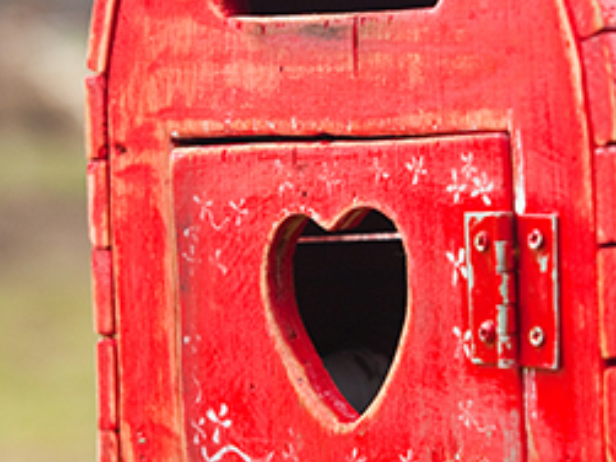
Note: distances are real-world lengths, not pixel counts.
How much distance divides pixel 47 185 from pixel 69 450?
7.77 metres

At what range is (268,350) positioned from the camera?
7.25ft

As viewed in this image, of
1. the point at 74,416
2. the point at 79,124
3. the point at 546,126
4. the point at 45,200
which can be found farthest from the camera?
the point at 79,124

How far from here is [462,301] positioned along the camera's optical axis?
2.02 meters

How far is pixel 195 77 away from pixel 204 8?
0.22 feet

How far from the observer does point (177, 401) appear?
227cm

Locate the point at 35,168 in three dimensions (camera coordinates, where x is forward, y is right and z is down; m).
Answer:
(17.34, -2.01, -0.46)

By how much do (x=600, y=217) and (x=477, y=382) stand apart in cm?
22

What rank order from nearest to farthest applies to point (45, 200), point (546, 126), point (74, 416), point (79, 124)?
point (546, 126), point (74, 416), point (45, 200), point (79, 124)

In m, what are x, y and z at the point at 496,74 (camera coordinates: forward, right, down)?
(1.99, 0.16, -0.13)

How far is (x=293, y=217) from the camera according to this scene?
86.4 inches

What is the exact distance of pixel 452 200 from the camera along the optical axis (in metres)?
2.03

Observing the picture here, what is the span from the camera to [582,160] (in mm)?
1896

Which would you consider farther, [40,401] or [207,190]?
[40,401]

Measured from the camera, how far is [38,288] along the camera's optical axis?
468 inches

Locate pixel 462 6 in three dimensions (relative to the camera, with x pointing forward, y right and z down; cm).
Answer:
(201, 13, -19)

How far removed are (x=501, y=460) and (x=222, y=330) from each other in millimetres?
349

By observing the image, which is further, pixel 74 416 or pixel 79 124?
pixel 79 124

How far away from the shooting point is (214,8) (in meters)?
2.22

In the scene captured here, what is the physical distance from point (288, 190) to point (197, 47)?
0.17 meters

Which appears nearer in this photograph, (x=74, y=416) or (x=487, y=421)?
(x=487, y=421)

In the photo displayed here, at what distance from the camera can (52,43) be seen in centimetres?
2159

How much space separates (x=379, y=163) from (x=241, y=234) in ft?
0.62
